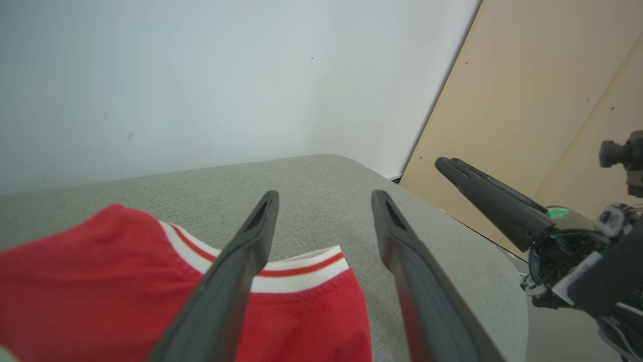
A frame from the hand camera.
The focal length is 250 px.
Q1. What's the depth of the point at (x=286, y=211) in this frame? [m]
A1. I'd say 0.322 meters.

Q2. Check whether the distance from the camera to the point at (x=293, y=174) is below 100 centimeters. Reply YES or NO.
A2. YES.

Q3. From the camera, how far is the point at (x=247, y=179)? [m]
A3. Close to 0.373 meters.

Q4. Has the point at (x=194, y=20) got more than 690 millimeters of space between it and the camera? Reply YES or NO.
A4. NO.

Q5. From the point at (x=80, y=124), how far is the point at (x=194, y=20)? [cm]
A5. Roughly 24.0 centimeters.

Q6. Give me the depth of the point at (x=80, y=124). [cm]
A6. Roughly 35.8 centimeters.

